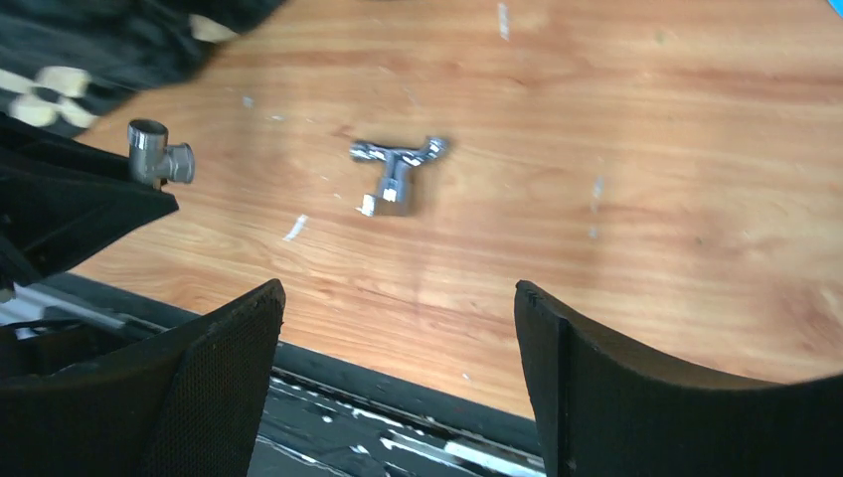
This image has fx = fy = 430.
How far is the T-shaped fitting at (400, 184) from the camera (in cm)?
33.9
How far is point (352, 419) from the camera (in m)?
0.38
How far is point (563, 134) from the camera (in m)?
0.30
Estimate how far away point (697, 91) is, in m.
0.27
